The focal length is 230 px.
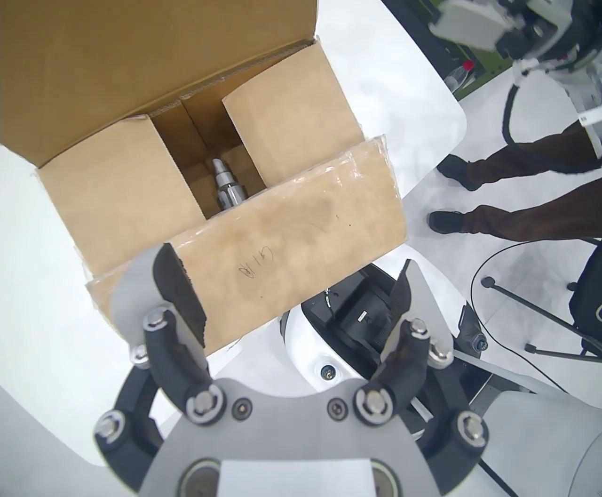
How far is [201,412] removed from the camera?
0.054 m

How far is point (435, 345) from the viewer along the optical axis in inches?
3.15

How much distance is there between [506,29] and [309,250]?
0.741ft

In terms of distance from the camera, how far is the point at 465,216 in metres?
1.027

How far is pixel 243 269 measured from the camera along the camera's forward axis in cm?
22.3

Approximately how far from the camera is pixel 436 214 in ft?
3.548

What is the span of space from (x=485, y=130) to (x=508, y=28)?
4.618 feet

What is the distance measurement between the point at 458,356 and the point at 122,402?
86.7 centimetres

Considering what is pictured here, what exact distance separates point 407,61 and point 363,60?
3.74 inches

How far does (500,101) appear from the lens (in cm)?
112.8

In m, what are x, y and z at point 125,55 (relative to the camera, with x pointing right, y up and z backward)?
(-0.124, 0.144, -0.152)

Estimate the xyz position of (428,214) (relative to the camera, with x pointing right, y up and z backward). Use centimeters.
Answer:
(67.7, 18.1, -111.0)

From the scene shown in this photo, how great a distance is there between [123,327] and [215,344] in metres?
0.164

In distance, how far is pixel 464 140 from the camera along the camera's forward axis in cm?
110.9

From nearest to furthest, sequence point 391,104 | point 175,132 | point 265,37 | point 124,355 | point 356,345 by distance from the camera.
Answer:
point 265,37
point 175,132
point 124,355
point 391,104
point 356,345

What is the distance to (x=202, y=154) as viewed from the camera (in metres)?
0.324

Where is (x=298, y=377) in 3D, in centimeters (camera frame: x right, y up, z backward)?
(2.7, -57.4, -100.9)

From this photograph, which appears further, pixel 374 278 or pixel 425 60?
pixel 374 278

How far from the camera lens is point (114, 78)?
162mm

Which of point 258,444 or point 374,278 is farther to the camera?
point 374,278

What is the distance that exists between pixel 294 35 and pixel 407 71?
0.325m

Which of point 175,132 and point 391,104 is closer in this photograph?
point 175,132

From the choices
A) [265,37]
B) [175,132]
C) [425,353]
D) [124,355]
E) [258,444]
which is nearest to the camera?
[258,444]
